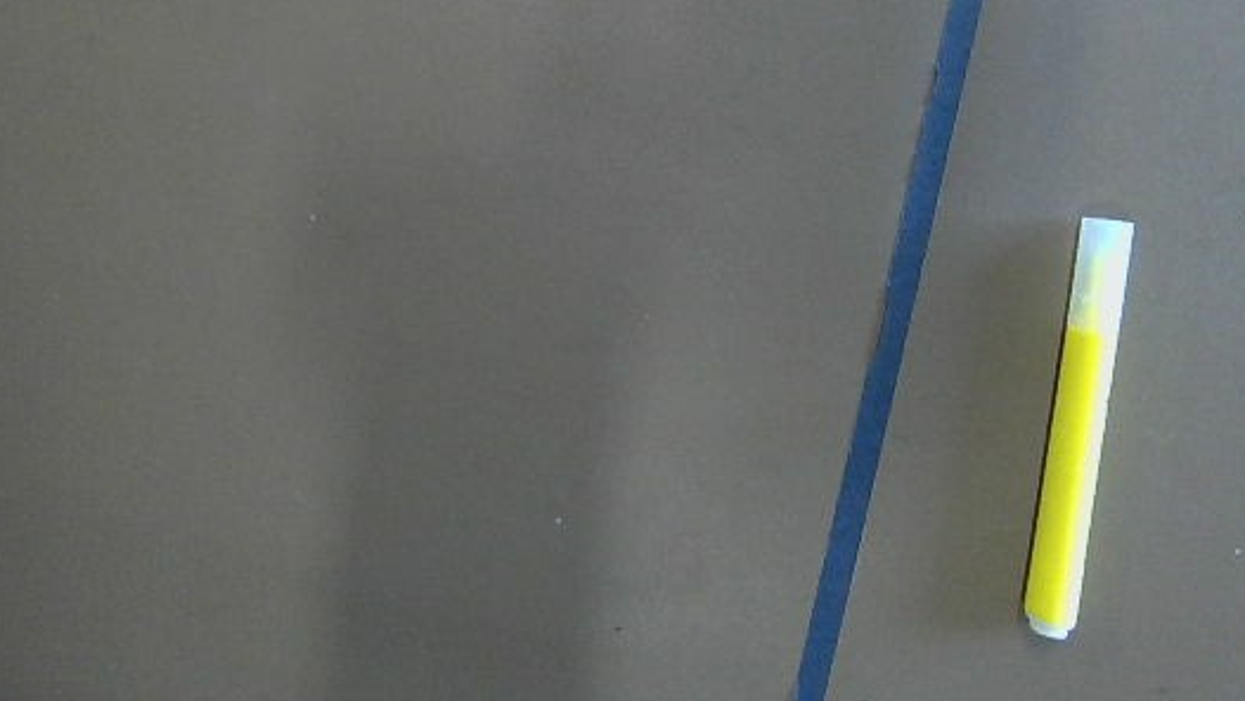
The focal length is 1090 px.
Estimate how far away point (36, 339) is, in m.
0.38
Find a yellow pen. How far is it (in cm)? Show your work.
Pixel: (1094, 311)
Endpoints: (1046, 635), (1107, 220)
Size in the image = sqrt((1107 - 1046)^2 + (635 - 220)^2) = 419 px
Physical size ≈ 13.2 cm
Distance from the camera = focal length * physical size / size in the image = 1090 * 13.2 / 419 = 34.3 cm
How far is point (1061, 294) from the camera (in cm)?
35.2
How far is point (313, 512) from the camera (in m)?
0.37
